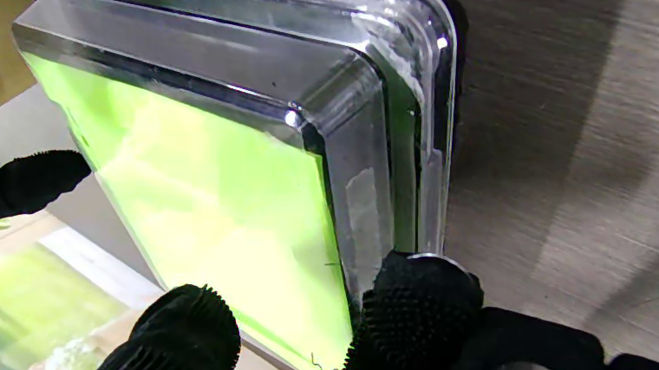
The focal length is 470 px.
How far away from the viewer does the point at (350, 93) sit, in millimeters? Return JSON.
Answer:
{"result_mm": 105}
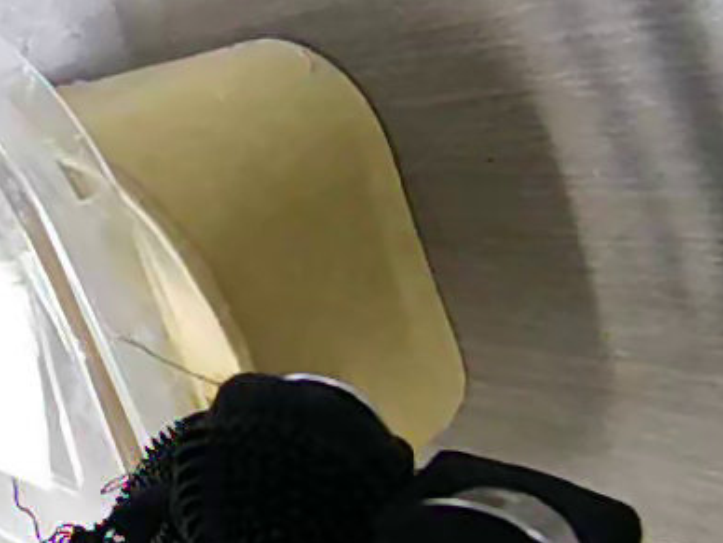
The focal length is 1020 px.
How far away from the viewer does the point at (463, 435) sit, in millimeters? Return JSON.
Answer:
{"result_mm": 236}
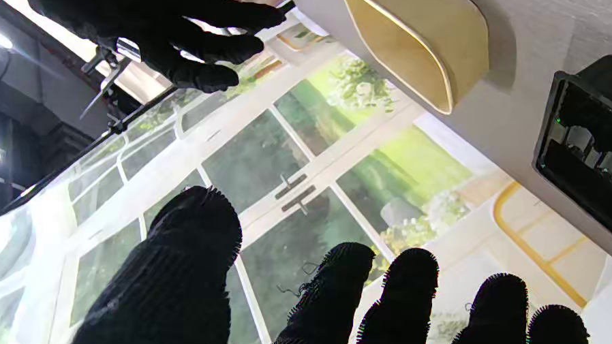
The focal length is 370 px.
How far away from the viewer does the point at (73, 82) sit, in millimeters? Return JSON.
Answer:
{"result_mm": 4544}
